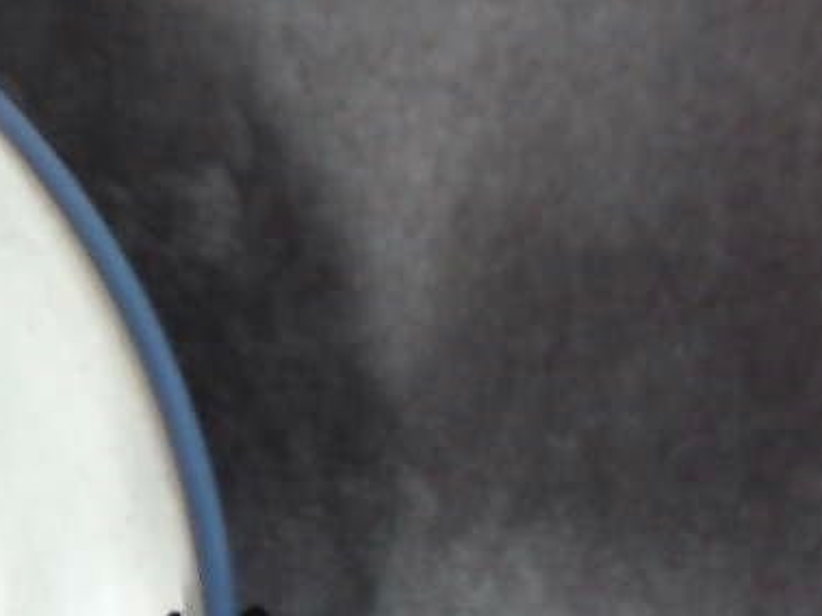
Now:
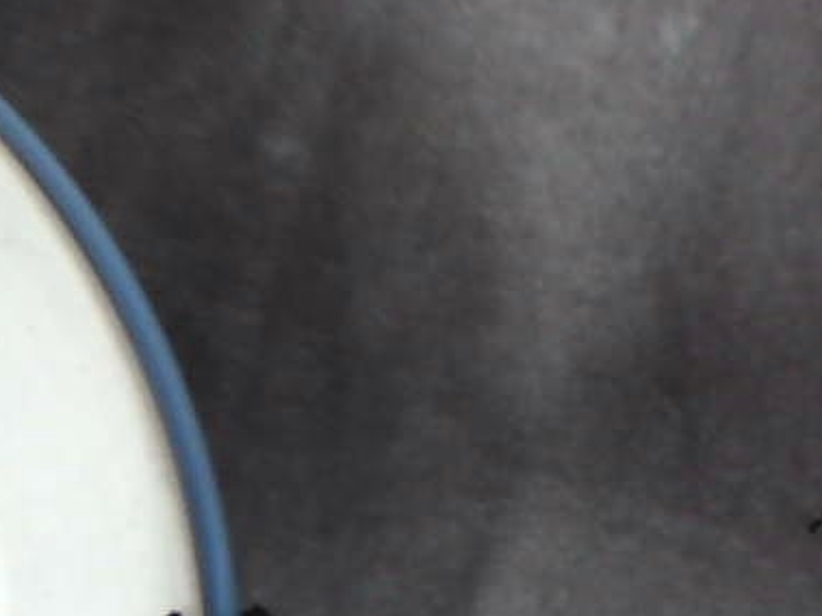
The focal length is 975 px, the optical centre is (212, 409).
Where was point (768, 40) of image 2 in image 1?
out of view
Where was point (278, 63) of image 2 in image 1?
out of view
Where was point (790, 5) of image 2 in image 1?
out of view
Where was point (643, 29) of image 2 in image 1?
out of view
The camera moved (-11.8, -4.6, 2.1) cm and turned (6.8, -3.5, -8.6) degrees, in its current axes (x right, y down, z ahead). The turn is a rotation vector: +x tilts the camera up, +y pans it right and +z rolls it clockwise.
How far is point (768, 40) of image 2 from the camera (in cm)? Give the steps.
Same point in image 1: out of view, so can't triangulate
Depth by eye ~ 15.5 cm
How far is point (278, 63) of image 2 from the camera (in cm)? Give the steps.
Same point in image 1: out of view, so can't triangulate
Depth by eye ~ 18.9 cm
